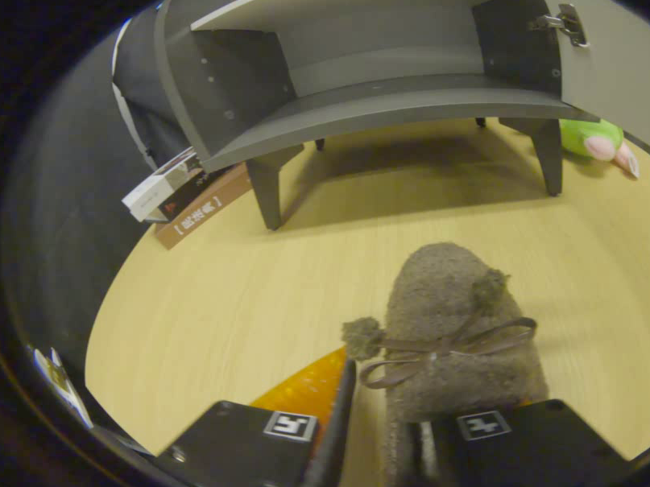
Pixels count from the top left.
Which is at less depth: the grey shoe cabinet at x=378, y=103 or the spot at pixel x=204, y=200?
=> The grey shoe cabinet at x=378, y=103 sits closer.
Determine whether the spot at pixel x=217, y=299 or the book at x=184, y=196 is closer to the camera.
=> Looks like the spot at pixel x=217, y=299.
Tell me the distance between the camera and the spot at pixel x=298, y=197. Give it in centimetres.
=> 34.4 cm from the camera.
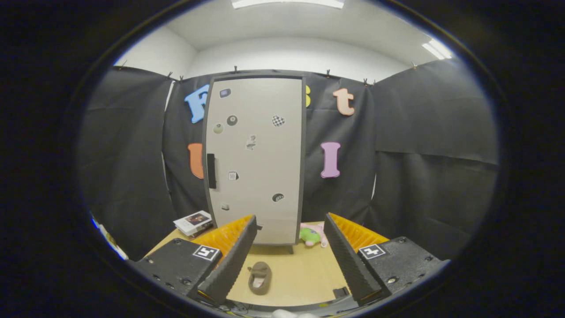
Which is at less depth: the spot at pixel x=356, y=195 or the black handle at x=211, y=171?
=> The black handle at x=211, y=171 sits closer.
Determine whether the spot at pixel x=310, y=136 or the tall light-grey shoe cabinet at x=254, y=159 is closer to the camera.
=> Looks like the tall light-grey shoe cabinet at x=254, y=159.
Tell me the distance between the camera and the spot at pixel x=194, y=165. Give it in centimetres.
=> 90.9 cm from the camera.
